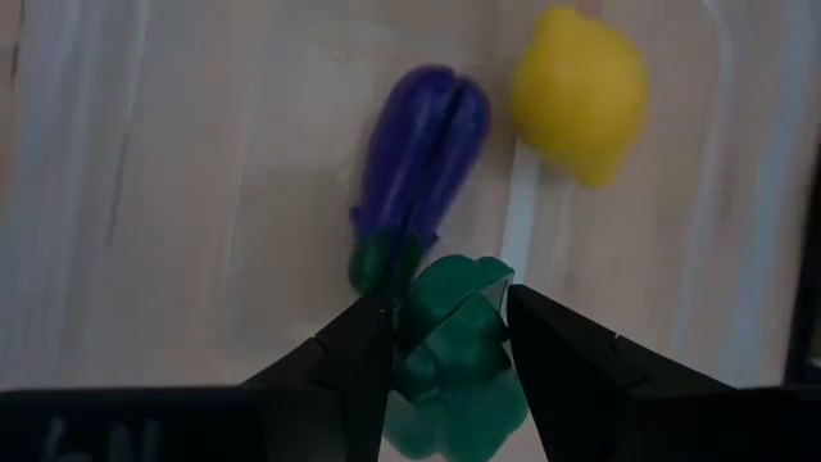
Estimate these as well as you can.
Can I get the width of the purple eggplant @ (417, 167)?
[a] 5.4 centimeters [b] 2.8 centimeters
[b] 2.8 centimeters
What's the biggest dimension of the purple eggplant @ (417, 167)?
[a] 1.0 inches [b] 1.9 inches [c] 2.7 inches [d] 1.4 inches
[c] 2.7 inches
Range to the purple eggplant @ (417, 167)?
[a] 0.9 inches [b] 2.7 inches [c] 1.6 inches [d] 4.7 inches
[d] 4.7 inches
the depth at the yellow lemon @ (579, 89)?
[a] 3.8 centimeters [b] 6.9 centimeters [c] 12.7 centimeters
[c] 12.7 centimeters
